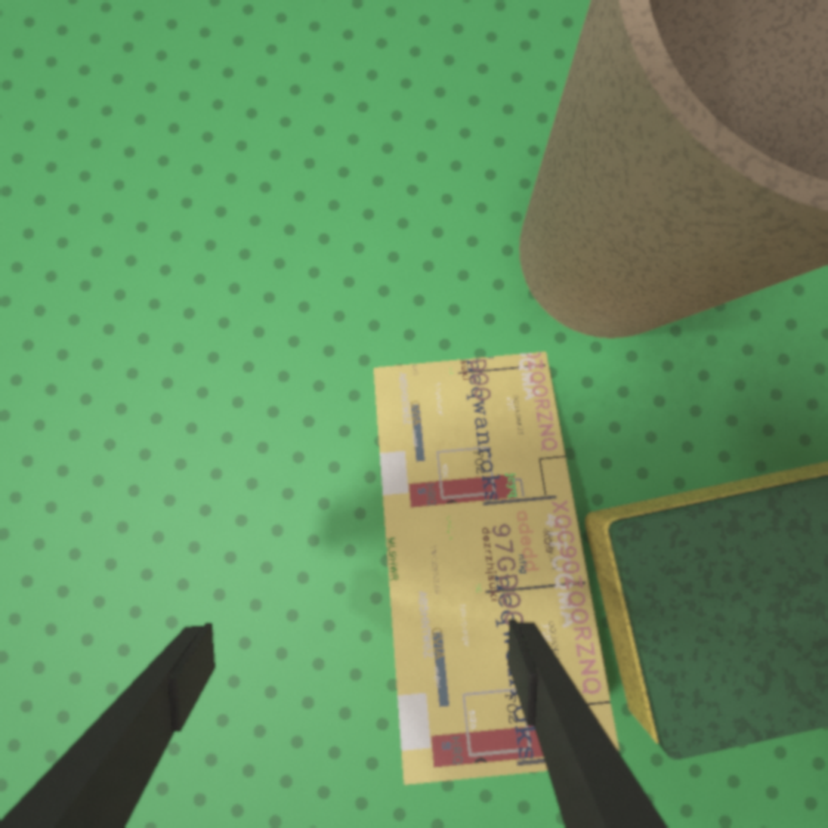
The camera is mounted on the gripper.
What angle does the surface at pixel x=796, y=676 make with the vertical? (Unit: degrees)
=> 90
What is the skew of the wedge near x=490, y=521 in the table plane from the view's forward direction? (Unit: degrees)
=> 3
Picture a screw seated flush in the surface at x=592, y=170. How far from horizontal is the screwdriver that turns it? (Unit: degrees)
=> 4
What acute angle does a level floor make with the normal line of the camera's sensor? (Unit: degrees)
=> 85
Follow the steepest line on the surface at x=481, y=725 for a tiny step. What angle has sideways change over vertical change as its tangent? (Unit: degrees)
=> 77
